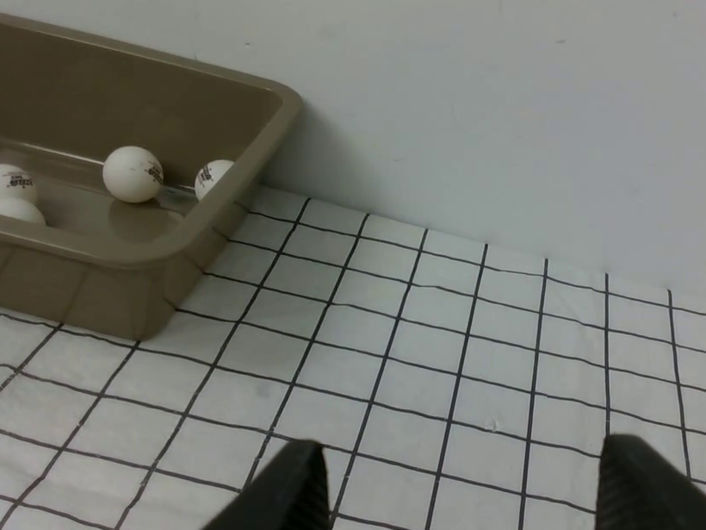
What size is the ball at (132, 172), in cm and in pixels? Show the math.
Physical size ≈ 3.8 cm
Opposite edges: (132, 146), (132, 202)
Apparent size = 202 − 146 = 56 px
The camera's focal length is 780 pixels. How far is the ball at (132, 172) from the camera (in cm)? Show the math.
Depth = focal length × physical size ÷ apparent size = 780 × 3.8 ÷ 56 = 52.9 cm
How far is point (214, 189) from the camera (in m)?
0.444
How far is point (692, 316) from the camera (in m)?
0.576
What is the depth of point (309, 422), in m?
0.441
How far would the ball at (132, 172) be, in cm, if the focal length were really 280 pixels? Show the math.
Depth = focal length × physical size ÷ apparent size = 280 × 3.8 ÷ 56 = 19.0 cm
